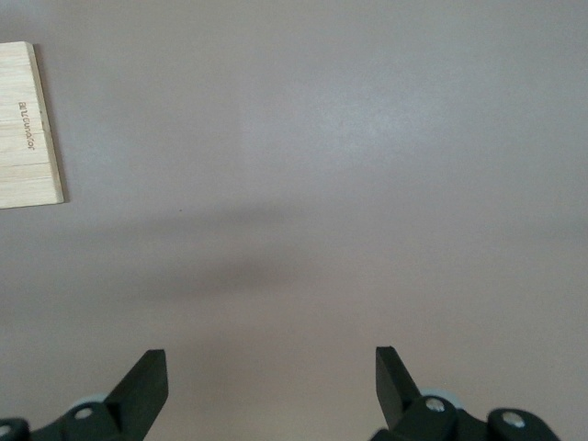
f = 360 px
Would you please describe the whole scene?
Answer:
The view shows a mostly empty, smooth greyish surface with soft reflections and shadows. A pale wooden piece with small printed lettering is partly visible at the left edge. Two black gripper fingers reach in from the bottom of the photo.
Is it the board at (29,129) or pixel (491,359) that's closer to the camera?
Answer:
the board at (29,129)
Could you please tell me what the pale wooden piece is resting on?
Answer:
A smooth greyish surface
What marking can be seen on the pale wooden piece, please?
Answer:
Small brownish printed lettering
distance camera pixel (299,120)
Answer:
21.2 in
Pixel (330,236) — depth?
Answer:
22.5 in
Calculate the distance from the board at (29,129) to pixel (491,359).
Answer:
32.5 in
